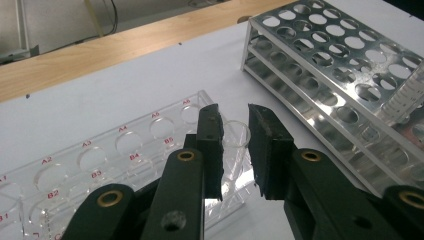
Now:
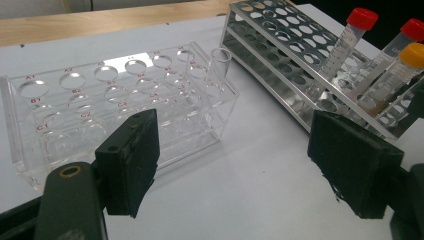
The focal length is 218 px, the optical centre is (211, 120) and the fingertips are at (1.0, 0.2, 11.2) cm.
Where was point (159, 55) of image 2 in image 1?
[159, 117]
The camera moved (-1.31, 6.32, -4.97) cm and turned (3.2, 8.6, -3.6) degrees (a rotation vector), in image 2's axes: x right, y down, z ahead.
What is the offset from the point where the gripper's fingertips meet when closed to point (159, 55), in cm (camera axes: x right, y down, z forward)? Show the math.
Same point in image 1: (159, 117)
Lens distortion: small
Corrected for the turn = (159, 117) rotated by (-3.2, -8.6, 3.6) degrees = (123, 125)
Disparity in y = 125 − 55 = 70 px
Pixels from centre = 125 − 120 = 5 px
Depth = (focal length × move down − pixels from centre × move ahead) / disparity = (218 × 6.32 − 5 × (-4.97)) / 70 = (1377.76 − (-24.85)) / 70 = 1402.61 / 70 = 20.0 cm
Right of the camera = (x − centre x) × depth / focal length = (159 − 211) × 20.0 / 218 = -4.8 cm
Down from the camera = (y − centre y) × depth / focal length = (55 − 120) × 20.0 / 218 = -6.0 cm
From the fingertips = (right, down, depth) − fingertips = (-4.8, -6.0, 20.0) − (1.0, 0.2, 11.2) = (-5.8, -6.2, 8.8) cm
Between the fingers? no
